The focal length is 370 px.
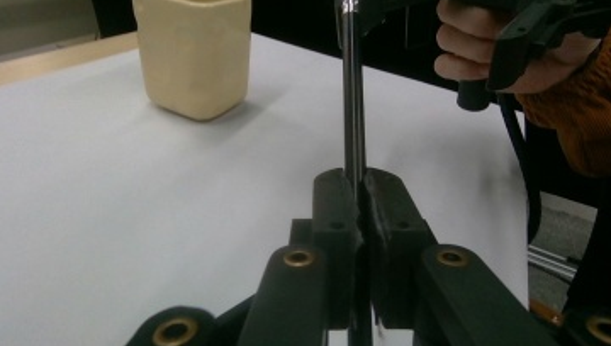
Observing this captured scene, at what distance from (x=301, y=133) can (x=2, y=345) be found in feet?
0.879

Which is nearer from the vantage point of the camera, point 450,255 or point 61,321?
point 450,255

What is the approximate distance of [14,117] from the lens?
1.075ft

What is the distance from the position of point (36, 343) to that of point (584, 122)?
14.60 inches

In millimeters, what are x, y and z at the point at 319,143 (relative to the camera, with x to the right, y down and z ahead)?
(14, -29, 361)

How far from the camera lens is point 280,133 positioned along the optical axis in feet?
1.203

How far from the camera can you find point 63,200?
0.838 feet

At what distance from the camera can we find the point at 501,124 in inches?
18.05

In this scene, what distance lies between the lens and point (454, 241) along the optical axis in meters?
0.273

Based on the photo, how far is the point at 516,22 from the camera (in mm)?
144

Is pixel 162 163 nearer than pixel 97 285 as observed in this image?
No

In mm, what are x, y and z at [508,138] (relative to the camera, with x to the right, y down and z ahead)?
(244, -42, 432)

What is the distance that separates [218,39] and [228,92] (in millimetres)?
56

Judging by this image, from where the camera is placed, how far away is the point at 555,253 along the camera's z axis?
4.141 feet

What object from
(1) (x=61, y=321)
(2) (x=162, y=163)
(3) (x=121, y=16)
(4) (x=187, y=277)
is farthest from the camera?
(3) (x=121, y=16)

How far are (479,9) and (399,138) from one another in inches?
7.30

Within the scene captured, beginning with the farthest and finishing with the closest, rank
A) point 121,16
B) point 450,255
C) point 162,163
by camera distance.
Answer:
point 121,16, point 162,163, point 450,255

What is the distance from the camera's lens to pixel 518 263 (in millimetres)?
264

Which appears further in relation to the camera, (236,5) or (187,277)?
(236,5)

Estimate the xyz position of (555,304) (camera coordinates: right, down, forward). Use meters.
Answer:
(0.811, 0.427, 1.149)

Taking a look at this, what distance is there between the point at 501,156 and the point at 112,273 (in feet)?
1.236

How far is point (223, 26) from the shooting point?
31.9 centimetres

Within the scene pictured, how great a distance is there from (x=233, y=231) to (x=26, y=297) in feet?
0.377
